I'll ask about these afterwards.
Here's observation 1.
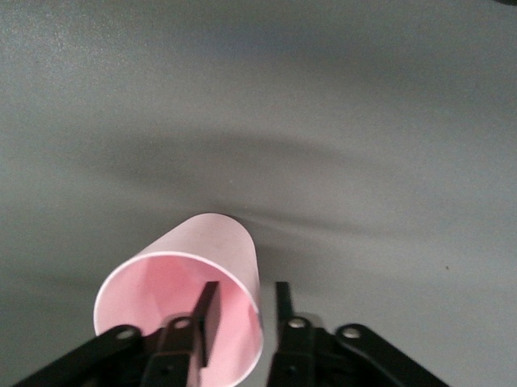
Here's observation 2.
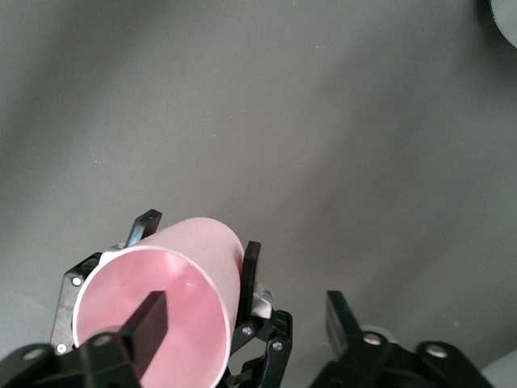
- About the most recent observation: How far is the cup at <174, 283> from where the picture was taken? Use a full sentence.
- Measured from the camera, the cup at <174, 283> is 21.1 centimeters away.
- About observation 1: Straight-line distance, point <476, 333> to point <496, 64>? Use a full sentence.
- The real-world distance between point <476, 333> and point <496, 64> is approximately 18.3 centimeters.
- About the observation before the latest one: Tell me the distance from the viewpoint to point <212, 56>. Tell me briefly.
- The camera is separated from point <212, 56> by 18.7 centimeters.
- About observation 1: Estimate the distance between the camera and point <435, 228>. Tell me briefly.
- Along the camera's viewing axis, point <435, 228> is 20.6 centimeters out.
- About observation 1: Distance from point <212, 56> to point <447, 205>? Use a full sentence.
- Measured point to point, point <447, 205> and point <212, 56> are 17.6 centimeters apart.
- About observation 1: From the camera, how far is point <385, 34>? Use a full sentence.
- As far as I can tell, point <385, 34> is 18.0 centimeters from the camera.
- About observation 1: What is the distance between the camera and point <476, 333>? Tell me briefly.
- Along the camera's viewing axis, point <476, 333> is 22.4 centimeters out.
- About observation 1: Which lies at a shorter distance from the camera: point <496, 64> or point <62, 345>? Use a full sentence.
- Comparing point <496, 64> with point <62, 345>, the nearer to the camera is point <496, 64>.
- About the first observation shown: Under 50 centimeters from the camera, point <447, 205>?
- yes
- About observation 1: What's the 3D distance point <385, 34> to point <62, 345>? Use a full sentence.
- Measured point to point, point <385, 34> and point <62, 345> are 31.5 centimeters apart.
